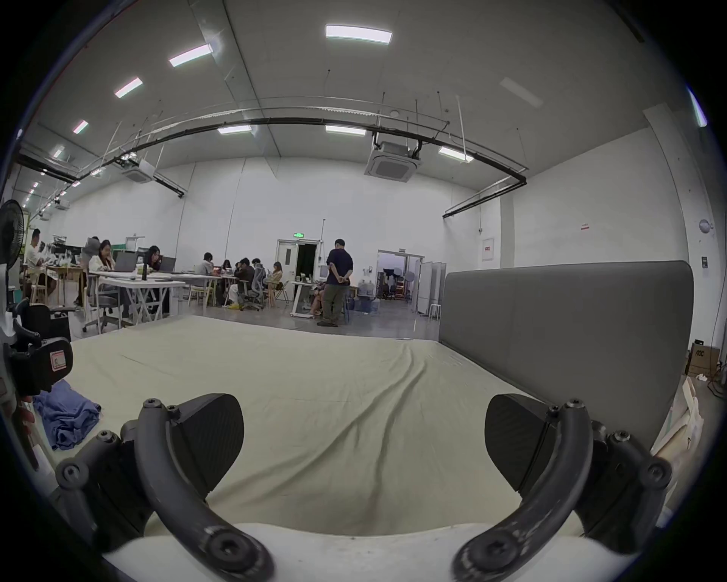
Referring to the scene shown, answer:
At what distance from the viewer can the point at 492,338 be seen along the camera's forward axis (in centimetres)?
90.8

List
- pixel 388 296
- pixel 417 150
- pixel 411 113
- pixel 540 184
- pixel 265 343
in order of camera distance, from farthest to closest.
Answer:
pixel 388 296, pixel 540 184, pixel 411 113, pixel 417 150, pixel 265 343

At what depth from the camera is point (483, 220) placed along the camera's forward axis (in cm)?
756.0

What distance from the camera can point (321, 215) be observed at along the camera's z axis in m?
7.07

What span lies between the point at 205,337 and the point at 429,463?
1170 millimetres

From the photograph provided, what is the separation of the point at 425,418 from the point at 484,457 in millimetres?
214

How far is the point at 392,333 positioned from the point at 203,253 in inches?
283.22

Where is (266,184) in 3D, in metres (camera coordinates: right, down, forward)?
(-3.515, -3.863, 6.666)

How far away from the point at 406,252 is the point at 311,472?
7646 millimetres

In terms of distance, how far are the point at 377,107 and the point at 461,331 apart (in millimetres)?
5626

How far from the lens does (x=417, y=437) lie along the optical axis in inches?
17.44

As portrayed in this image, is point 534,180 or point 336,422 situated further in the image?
point 534,180

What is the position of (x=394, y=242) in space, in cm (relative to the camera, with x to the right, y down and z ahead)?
(110.7, -173.0, 749.3)

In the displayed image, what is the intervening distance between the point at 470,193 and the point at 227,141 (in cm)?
958.0

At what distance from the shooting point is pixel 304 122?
10.215 feet

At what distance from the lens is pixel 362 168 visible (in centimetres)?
714.6

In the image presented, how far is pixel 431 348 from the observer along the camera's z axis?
1284 mm

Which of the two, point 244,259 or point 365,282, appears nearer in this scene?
point 244,259

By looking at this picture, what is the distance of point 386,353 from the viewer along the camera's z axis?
1137 millimetres

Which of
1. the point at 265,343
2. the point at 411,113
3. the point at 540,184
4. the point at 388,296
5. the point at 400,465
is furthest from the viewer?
the point at 388,296

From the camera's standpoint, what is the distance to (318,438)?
1.369 ft

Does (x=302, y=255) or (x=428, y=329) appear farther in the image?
(x=302, y=255)

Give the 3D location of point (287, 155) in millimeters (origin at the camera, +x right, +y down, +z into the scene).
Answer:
(-2806, -4994, 6576)
